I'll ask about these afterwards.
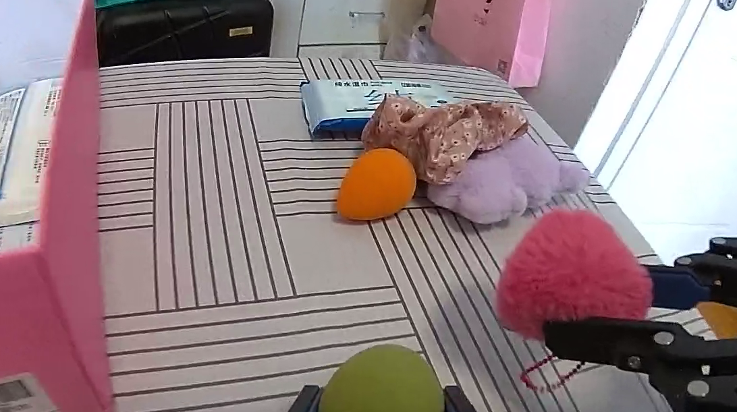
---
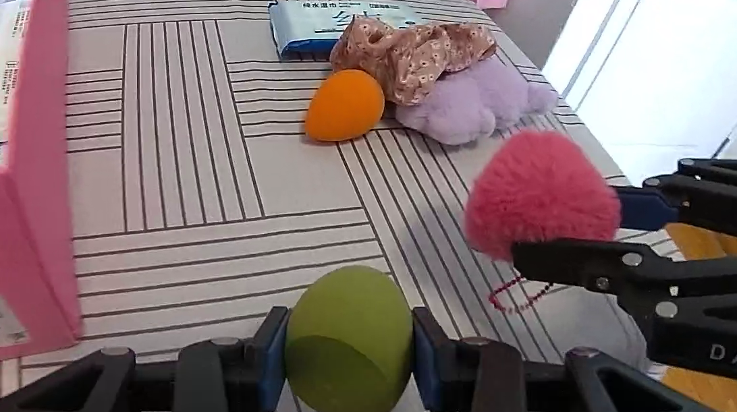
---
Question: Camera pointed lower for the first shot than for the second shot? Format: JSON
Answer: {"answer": "no"}

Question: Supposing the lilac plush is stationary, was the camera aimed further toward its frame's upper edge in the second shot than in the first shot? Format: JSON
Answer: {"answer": "no"}

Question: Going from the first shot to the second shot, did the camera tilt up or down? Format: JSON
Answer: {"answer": "down"}

